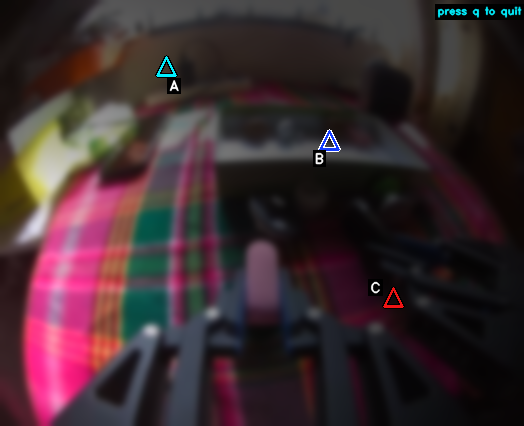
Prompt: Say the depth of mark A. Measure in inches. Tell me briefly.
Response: Around 15.1 inches.

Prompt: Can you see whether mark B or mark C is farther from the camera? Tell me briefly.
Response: Farther: mark B

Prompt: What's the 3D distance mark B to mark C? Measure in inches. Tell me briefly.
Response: Approximately 8.3 inches.

